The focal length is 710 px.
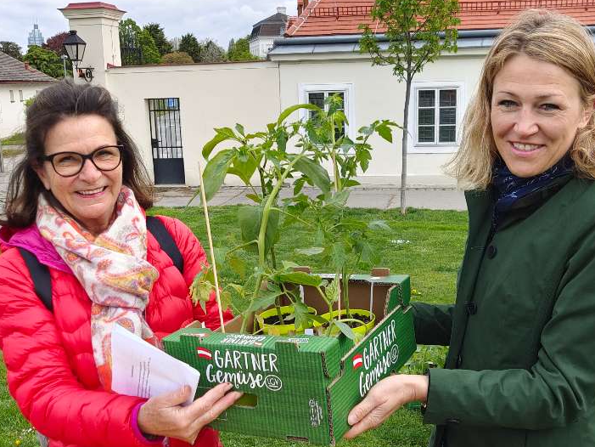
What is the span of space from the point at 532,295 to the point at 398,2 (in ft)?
35.2

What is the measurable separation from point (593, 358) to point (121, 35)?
24678 millimetres

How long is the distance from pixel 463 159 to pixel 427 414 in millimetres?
718

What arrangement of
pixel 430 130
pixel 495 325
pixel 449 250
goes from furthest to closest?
1. pixel 430 130
2. pixel 449 250
3. pixel 495 325

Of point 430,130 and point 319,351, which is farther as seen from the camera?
point 430,130

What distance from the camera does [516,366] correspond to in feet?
5.45

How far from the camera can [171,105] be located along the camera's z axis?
21400 millimetres

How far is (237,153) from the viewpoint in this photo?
1.88 metres

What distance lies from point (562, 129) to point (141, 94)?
1640 centimetres

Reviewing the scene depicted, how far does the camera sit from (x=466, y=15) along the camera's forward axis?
1654cm

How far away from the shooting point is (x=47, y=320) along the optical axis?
177 cm

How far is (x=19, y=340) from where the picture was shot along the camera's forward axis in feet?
5.72

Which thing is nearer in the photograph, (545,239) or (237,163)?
(545,239)

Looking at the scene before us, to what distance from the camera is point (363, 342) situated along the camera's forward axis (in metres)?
1.61

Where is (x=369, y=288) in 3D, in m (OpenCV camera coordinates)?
(0.21, 0.19, 2.08)

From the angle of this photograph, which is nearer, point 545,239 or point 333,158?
point 545,239

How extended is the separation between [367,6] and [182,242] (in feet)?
51.0

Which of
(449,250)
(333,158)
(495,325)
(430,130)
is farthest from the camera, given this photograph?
(430,130)

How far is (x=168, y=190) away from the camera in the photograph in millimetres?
17039

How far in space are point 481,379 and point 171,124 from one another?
19.2m

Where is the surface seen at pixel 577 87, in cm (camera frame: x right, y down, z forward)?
(65, -32, 163)

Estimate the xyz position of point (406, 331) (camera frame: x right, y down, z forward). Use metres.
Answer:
(0.31, 0.30, 1.97)

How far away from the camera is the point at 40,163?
74.6 inches
